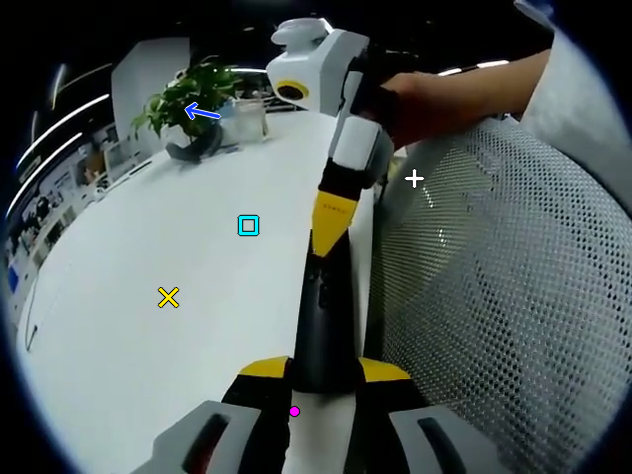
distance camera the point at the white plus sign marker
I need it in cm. 18.9
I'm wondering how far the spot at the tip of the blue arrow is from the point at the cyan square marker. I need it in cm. 51.4
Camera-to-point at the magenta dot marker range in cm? 9.8
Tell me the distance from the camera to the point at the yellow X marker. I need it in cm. 15.2
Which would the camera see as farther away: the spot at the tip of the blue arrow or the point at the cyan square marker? spot at the tip of the blue arrow
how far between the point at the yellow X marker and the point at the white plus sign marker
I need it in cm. 27.0
